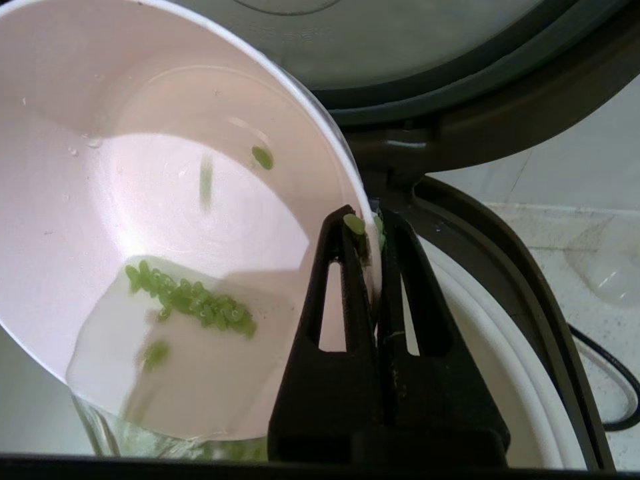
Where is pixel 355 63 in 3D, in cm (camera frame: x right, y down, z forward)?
(1.5, -7.7, 18.9)

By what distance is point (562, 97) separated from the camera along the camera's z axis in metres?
0.161

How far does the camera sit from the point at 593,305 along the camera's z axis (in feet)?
1.334

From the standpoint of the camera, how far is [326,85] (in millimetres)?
203

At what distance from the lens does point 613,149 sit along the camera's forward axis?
384mm

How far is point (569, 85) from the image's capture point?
15.7 cm

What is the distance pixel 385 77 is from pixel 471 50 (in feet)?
0.128

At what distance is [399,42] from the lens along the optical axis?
0.573 ft

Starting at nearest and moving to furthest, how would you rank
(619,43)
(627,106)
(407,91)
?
1. (619,43)
2. (407,91)
3. (627,106)

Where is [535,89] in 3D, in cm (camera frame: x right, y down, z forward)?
(8.3, -5.8, 16.3)

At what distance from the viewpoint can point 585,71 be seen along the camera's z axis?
150 mm

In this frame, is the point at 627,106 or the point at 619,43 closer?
the point at 619,43

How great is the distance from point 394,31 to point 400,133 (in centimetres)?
4.9

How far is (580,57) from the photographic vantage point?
0.149 metres

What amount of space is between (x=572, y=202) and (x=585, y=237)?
1.52 inches

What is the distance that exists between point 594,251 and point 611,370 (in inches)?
4.86

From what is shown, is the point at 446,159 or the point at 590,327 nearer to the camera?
the point at 446,159

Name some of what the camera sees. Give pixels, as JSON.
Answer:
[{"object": "bowl", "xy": [117, 221]}]
